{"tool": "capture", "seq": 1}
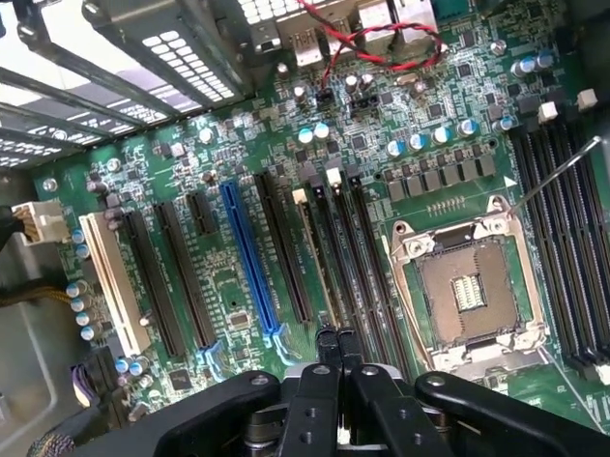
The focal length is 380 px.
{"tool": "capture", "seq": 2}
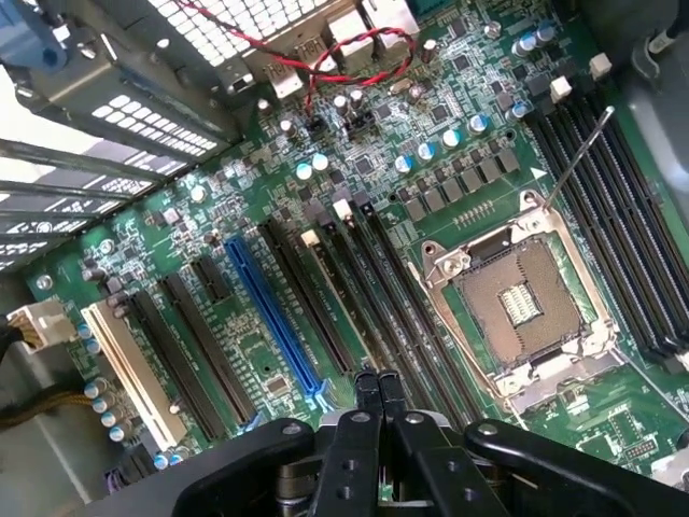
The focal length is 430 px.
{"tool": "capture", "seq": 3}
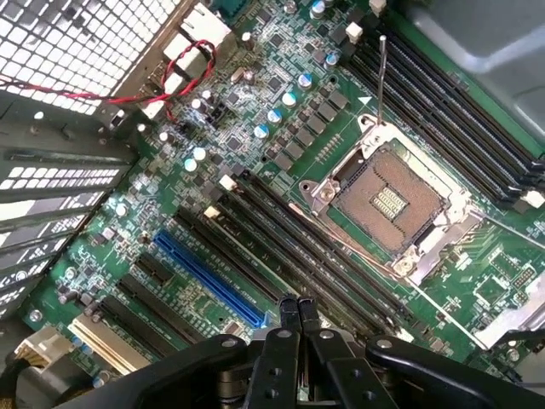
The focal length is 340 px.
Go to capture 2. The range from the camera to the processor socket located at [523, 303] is 21.9 cm.
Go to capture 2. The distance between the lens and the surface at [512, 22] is 20.8 cm.
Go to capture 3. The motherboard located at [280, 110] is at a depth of 21.4 cm.
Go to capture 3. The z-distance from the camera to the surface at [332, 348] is 9.9 cm.
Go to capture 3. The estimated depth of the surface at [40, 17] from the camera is 11.4 cm.
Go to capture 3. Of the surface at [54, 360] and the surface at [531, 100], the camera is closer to the surface at [531, 100].
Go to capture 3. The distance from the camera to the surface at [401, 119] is 21.2 cm.
